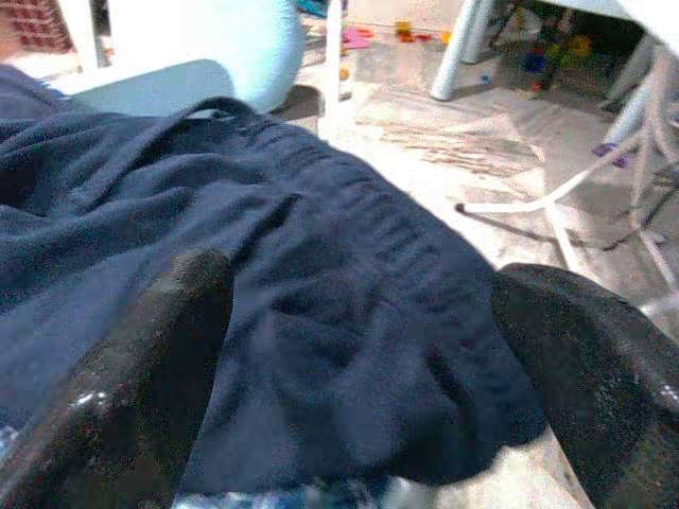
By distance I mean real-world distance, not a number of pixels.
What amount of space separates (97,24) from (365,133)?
2.858 ft

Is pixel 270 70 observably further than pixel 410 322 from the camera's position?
Yes

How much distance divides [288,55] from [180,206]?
577mm

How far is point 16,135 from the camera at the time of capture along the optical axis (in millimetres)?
215

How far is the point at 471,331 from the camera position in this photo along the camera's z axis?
0.176 meters

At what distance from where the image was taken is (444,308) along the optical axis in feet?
0.588

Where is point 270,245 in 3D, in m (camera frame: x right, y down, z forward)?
(-0.030, -0.004, 0.180)

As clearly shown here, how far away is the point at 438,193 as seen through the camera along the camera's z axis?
1258mm

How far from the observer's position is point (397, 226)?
0.653 feet

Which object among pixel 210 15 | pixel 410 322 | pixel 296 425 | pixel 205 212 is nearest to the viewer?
pixel 296 425

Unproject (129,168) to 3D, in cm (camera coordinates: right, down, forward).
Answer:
(-11.1, -4.6, 22.3)

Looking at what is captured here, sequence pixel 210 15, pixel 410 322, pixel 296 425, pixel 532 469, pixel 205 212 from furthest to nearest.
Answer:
pixel 532 469
pixel 210 15
pixel 205 212
pixel 410 322
pixel 296 425

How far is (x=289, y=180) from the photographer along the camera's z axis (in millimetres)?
220

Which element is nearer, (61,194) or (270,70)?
(61,194)

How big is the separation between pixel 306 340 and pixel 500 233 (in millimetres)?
1113

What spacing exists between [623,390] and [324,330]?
109 millimetres

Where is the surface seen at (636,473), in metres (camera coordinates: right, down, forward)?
(0.042, 0.031, 0.061)

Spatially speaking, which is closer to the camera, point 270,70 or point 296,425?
point 296,425

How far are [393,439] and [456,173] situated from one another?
50.29 inches

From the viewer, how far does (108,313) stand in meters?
0.163

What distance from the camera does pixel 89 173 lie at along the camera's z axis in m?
0.221

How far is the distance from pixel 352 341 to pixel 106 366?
4.24 inches

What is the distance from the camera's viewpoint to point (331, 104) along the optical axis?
0.769 m
